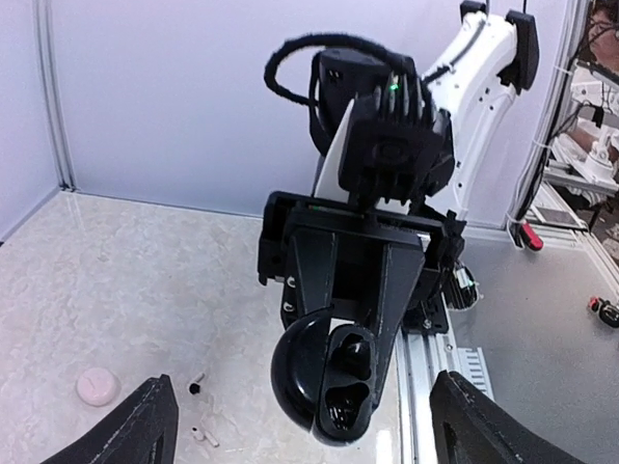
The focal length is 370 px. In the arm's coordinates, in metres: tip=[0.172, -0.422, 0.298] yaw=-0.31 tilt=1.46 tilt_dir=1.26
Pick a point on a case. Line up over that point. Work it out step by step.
Case: at (327, 381)
Where the gripper would land: (298, 421)
Error right in the picture ≈ 0.010 m
Error up in the picture ≈ 0.018 m
Picture right, in the arm's axes = (cos(yaw), sin(yaw)) = (cos(-0.31), sin(-0.31)) = (0.952, -0.305)
Picture up, in the arm's axes = (-sin(yaw), cos(yaw)) = (0.305, 0.952)
Move = error right * picture right + error up * picture up = 0.010 * (0.952, -0.305) + 0.018 * (0.305, 0.952) = (0.015, 0.014) m
Target = tip + move = (0.172, -0.422) + (0.015, 0.014) = (0.187, -0.408) m
Length of the move = sqrt(0.015^2 + 0.014^2) = 0.021 m
Lined up before moving (within 0.02 m)? 0.021 >= 0.02, so no
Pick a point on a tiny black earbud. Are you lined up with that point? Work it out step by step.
Tiny black earbud: at (195, 383)
Where the gripper would land: (298, 421)
Error right in the picture ≈ -0.101 m
Error up in the picture ≈ 0.166 m
Picture right, in the arm's axes = (cos(yaw), sin(yaw)) = (cos(-0.31), sin(-0.31)) = (0.952, -0.305)
Picture up, in the arm's axes = (-sin(yaw), cos(yaw)) = (0.305, 0.952)
Move = error right * picture right + error up * picture up = -0.101 * (0.952, -0.305) + 0.166 * (0.305, 0.952) = (-0.046, 0.189) m
Target = tip + move = (0.172, -0.422) + (-0.046, 0.189) = (0.126, -0.233) m
Length of the move = sqrt((-0.046)^2 + 0.189^2) = 0.195 m
Lined up (within 0.02 m)? 0.195 >= 0.02, so no
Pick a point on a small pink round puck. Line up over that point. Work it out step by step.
Small pink round puck: at (98, 385)
Where the gripper would land: (298, 421)
Error right in the picture ≈ -0.214 m
Error up in the picture ≈ 0.138 m
Picture right, in the arm's axes = (cos(yaw), sin(yaw)) = (cos(-0.31), sin(-0.31)) = (0.952, -0.305)
Picture up, in the arm's axes = (-sin(yaw), cos(yaw)) = (0.305, 0.952)
Move = error right * picture right + error up * picture up = -0.214 * (0.952, -0.305) + 0.138 * (0.305, 0.952) = (-0.162, 0.197) m
Target = tip + move = (0.172, -0.422) + (-0.162, 0.197) = (0.010, -0.225) m
Length of the move = sqrt((-0.162)^2 + 0.197^2) = 0.255 m
Lined up before moving (within 0.02 m)? 0.255 >= 0.02, so no
